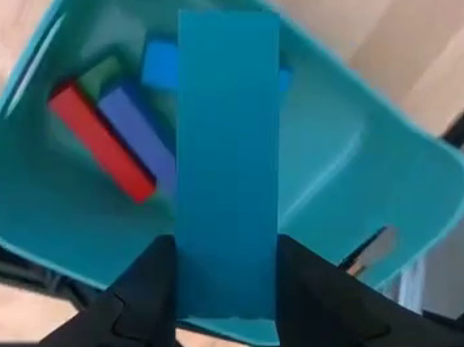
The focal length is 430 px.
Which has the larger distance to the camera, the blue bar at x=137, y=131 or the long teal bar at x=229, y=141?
blue bar
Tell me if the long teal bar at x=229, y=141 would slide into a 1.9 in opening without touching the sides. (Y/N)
Y
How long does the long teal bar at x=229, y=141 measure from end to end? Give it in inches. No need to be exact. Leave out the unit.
3
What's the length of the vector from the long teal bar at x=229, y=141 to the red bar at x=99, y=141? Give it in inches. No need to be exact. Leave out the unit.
6
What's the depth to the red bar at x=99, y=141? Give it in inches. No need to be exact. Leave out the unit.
9
